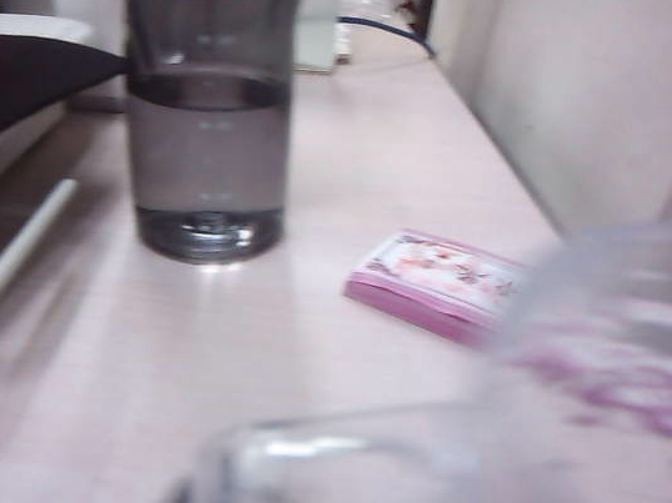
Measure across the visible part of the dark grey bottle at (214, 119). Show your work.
Real span: about 6.5 cm
Edge pixels: (128, 119), (290, 119)
Span in pixels = 290 - 128 = 162 px
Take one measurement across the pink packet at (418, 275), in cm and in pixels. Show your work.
Real span: about 5.5 cm
Edge pixels: (369, 256), (496, 307)
Span in pixels = sqrt((496 - 369)^2 + (307 - 256)^2) = 137 px
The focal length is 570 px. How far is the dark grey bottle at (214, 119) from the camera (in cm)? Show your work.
Distance = focal length * real span / span in pixels = 570 * 6.5 / 162 = 22.9 cm
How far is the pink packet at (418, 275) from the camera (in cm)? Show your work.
Distance = focal length * real span / span in pixels = 570 * 5.5 / 137 = 22.9 cm
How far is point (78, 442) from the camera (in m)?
0.17
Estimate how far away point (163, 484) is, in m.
0.15
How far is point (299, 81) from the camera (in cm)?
48.6
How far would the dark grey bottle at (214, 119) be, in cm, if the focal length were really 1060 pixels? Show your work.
Distance = focal length * real span / span in pixels = 1060 * 6.5 / 162 = 42.5 cm
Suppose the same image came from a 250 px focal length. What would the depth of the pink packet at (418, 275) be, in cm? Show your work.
Distance = focal length * real span / span in pixels = 250 * 5.5 / 137 = 10.0 cm
